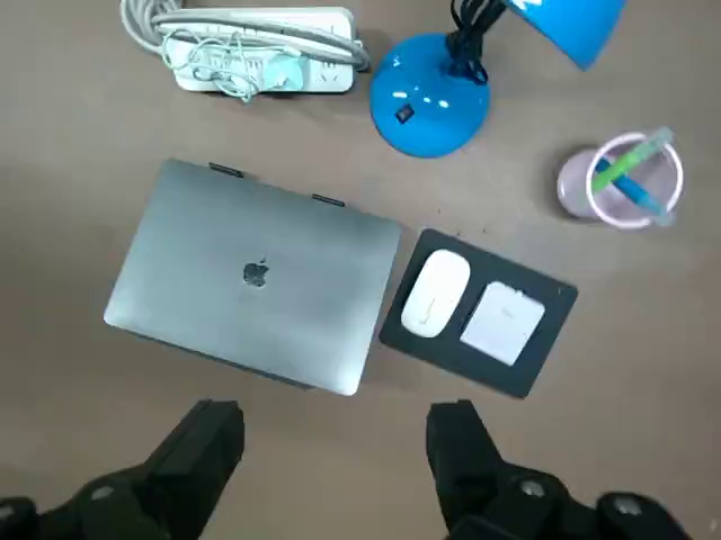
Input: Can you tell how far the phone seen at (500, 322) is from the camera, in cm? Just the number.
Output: 53.6
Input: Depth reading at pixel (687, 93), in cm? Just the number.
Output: 48.7
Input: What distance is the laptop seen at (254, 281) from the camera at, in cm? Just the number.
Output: 51.1
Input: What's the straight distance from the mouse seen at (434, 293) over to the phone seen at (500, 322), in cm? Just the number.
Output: 9.1
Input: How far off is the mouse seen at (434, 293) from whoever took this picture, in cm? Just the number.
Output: 53.0
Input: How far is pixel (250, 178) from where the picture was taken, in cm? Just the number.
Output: 55.5
